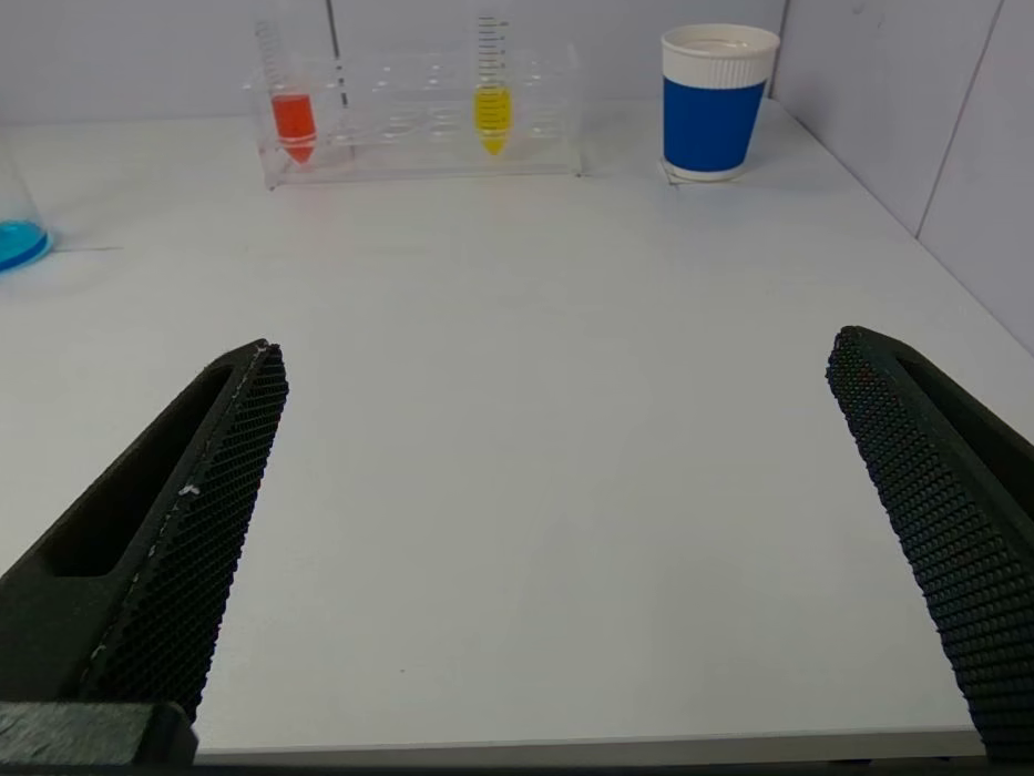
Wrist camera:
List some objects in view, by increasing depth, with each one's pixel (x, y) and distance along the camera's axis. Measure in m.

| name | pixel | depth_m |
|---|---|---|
| blue paper cup | [716, 75] | 0.463 |
| test tube | [290, 104] | 0.516 |
| clear test tube rack | [540, 80] | 0.533 |

